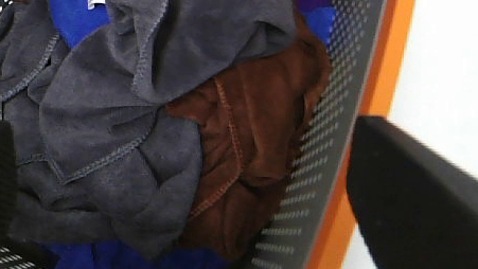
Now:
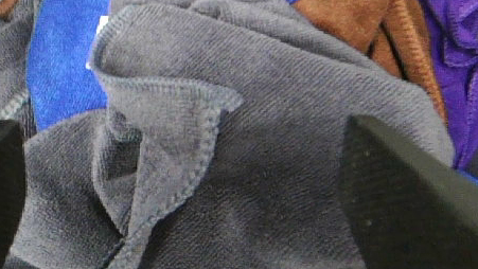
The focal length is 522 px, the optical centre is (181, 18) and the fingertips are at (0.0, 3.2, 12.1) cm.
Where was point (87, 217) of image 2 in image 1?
[117, 76]
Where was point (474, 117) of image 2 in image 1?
out of view
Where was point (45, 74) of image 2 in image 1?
[65, 19]
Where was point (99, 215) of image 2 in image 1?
[123, 74]
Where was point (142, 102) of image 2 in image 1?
out of view
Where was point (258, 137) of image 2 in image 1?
out of view
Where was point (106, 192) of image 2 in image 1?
[123, 58]
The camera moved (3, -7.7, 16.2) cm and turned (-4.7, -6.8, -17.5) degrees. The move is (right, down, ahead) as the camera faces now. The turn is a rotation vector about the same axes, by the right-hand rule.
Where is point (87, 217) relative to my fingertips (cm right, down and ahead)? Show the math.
In image 1: (117, 76)
Lens distortion: small
Without the rotation = (117, 76) rotated by (4.7, 6.8, 17.5) degrees = (171, 21)
Parallax in y = 21 - 217 = -196 px
Pixels from centre = 21 - 18 = 3 px
Depth = (focal length * move down - pixels from centre * move ahead) / parallax = (522 * (-7.7) - 3 * 16.2) / (-196) = (-4019.4 - 48.6) / (-196) = -4068 / (-196) = 20.8 cm
Right of the camera = (x - centre x) * depth / focal length = (87 - 181) * 20.8 / 522 = -3.7 cm
Down from the camera = (y - centre y) * depth / focal length = (217 - 18) * 20.8 / 522 = 7.9 cm
From the fingertips = (right, down, depth) - fingertips = (-3.7, 7.9, 20.8) - (0.0, 3.2, 12.1) = (-3.7, 4.7, 8.7) cm
Between the fingers? no
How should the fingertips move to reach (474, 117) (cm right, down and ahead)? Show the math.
In image 1: out of view, so can't triangulate
Depth ~ 28.2 cm
Right of the camera ~ 15.6 cm
Down from the camera ~ 5.3 cm
From the fingertips = (right, down, depth) - fingertips = (15.6, 5.3, 28.2) - (0.0, 3.2, 12.1) = (15.6, 2.1, 16.1) cm
Between the fingers? no
